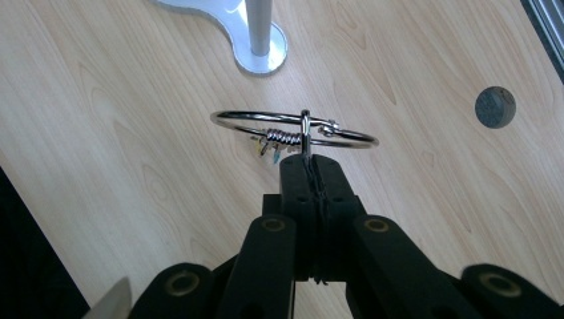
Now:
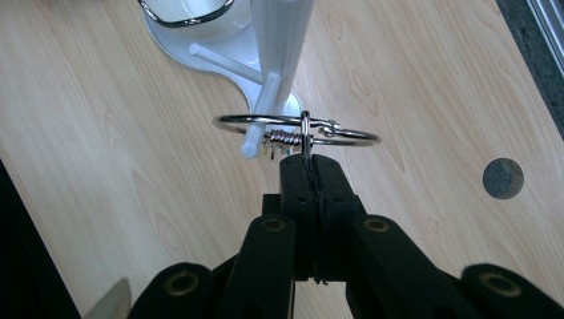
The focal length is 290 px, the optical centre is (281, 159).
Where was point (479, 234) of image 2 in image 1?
[474, 165]
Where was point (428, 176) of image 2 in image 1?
[421, 108]
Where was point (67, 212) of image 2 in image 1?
[46, 167]
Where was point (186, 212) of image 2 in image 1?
[174, 159]
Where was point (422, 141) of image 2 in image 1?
[412, 73]
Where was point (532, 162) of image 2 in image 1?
[524, 89]
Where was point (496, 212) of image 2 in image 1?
[490, 141]
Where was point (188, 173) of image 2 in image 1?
[172, 119]
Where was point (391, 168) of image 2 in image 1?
[383, 102]
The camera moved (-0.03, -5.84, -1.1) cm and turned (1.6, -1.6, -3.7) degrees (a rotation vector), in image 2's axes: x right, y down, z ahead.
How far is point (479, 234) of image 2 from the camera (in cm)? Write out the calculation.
Same point in image 1: (474, 165)
Lens distortion: small
With the camera's turn undone = (474, 165) rotated by (-1.6, 1.6, 3.7) degrees = (485, 186)
Parallax in y = 186 − 234 = -48 px
Pixels from centre = 186 − 159 = 27 px
Depth = (focal length × move down − pixels from centre × move ahead) ÷ parallax = (290 × (-5.84) − 27 × (-1.1)) ÷ (-48) = (-1693.6 − (-29.7)) ÷ (-48) = -1663.9 ÷ (-48) = 34.7 cm
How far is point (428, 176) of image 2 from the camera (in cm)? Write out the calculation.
Same point in image 1: (421, 108)
Lens distortion: small
With the camera's turn undone = (421, 108) rotated by (-1.6, 1.6, 3.7) degrees = (433, 125)
Parallax in y = 125 − 176 = -51 px
Pixels from centre = 125 − 159 = -34 px
Depth = (focal length × move down − pixels from centre × move ahead) ÷ parallax = (290 × (-5.84) − (-34) × (-1.1)) ÷ (-51) = (-1693.6 − 37.4) ÷ (-51) = -1731 ÷ (-51) = 33.9 cm
